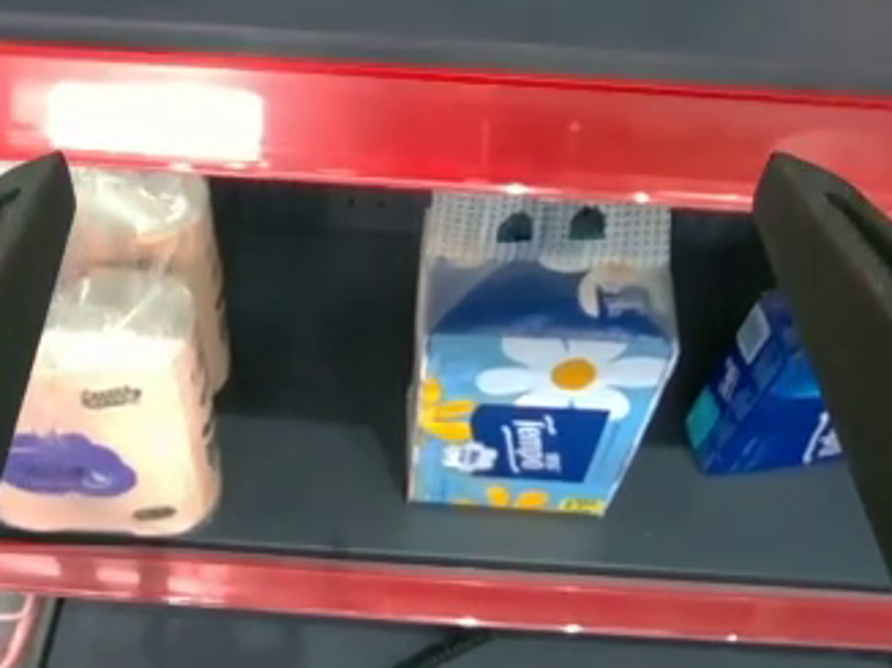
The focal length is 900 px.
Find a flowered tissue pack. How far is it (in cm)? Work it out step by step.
Pixel: (546, 314)
Edges: (421, 347), (671, 363)
Apparent span = sqrt((671 - 421)**2 + (363 - 347)**2) = 251 px
Actual span ~ 13.2 cm
Distance from the camera = focal length * actual span / apparent span = 900 * 13.2 / 251 = 47.3 cm
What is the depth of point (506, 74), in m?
0.283
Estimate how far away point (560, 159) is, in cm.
28.1
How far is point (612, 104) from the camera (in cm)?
27.6
